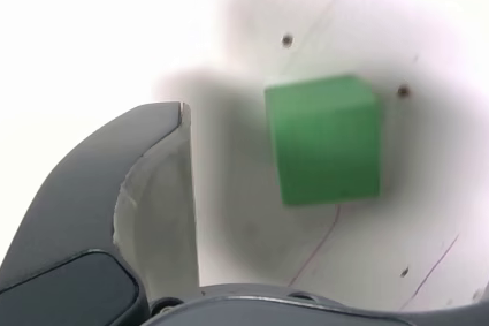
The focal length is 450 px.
(1) Find the true width of the green cube. Answer in inches. Leave out the unit.
Solution: 1.7
